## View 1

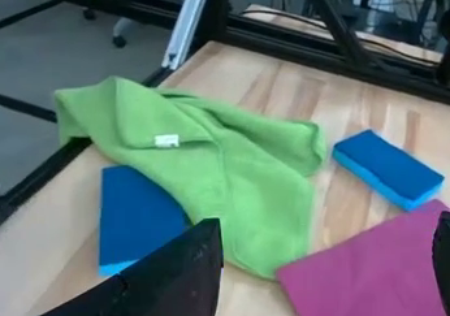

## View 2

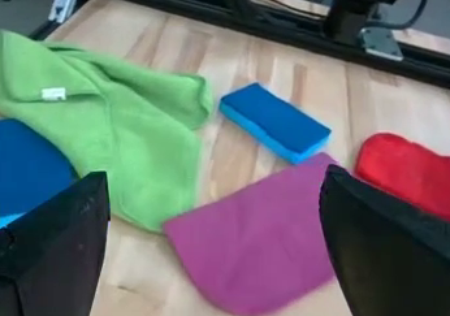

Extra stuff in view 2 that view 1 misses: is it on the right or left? right
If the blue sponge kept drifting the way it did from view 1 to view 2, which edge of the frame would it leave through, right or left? left
